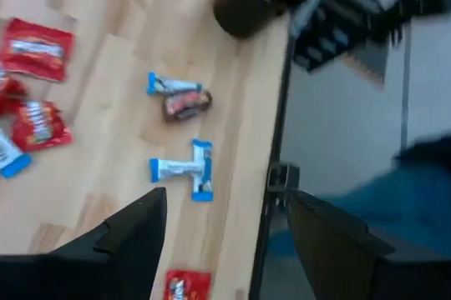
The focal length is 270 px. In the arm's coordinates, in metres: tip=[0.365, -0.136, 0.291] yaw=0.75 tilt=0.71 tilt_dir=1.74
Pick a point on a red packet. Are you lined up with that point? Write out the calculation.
Red packet: pixel (36, 48)
Where the gripper would land, going straight down: (120, 210)
Gap right in the picture ≈ -0.123 m
Gap up in the picture ≈ 0.209 m
Picture right, in the arm's axes = (cos(yaw), sin(yaw)) = (cos(0.75), sin(0.75)) = (0.732, 0.682)
Picture up, in the arm's axes = (-sin(yaw), cos(yaw)) = (-0.682, 0.732)
Move = gap right · picture right + gap up · picture up = -0.123 · (0.732, 0.682) + 0.209 · (-0.682, 0.732) = (-0.233, 0.069) m
Target = tip + move = (0.365, -0.136) + (-0.233, 0.069) = (0.132, -0.067) m
Length of the move = √((-0.233)² + 0.069²) = 0.243 m
Lined up (within 0.02 m)? 0.243 ≥ 0.02, so no
